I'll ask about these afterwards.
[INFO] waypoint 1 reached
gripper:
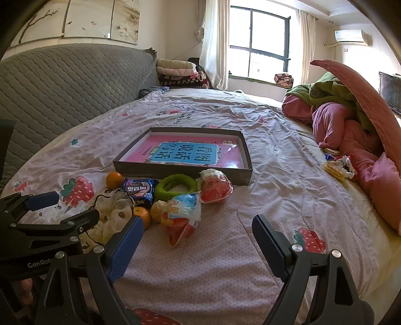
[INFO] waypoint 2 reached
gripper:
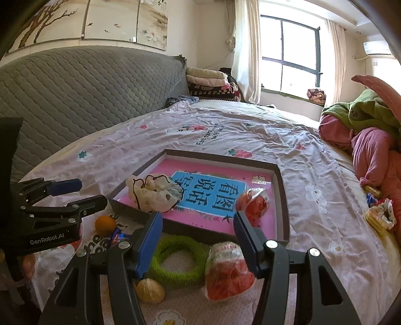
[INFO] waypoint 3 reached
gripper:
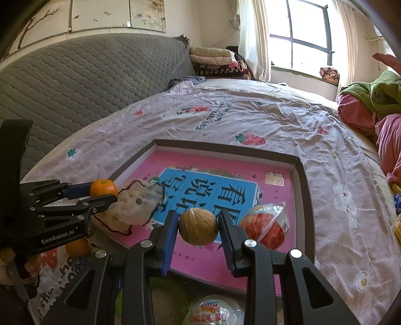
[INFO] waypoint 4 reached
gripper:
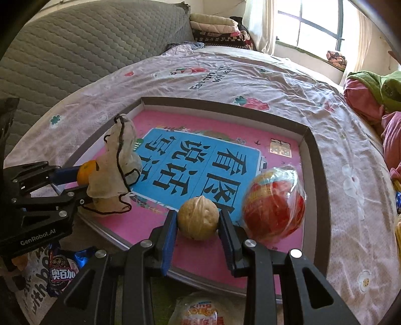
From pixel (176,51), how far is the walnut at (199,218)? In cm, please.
89.7
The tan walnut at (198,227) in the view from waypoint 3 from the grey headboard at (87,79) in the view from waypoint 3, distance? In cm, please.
88.9
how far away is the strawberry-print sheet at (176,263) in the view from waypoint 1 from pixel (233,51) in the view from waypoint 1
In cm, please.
374.9
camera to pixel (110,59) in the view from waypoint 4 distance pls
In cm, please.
55.5
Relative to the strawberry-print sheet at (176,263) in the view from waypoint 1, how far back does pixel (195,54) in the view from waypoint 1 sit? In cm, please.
195.6
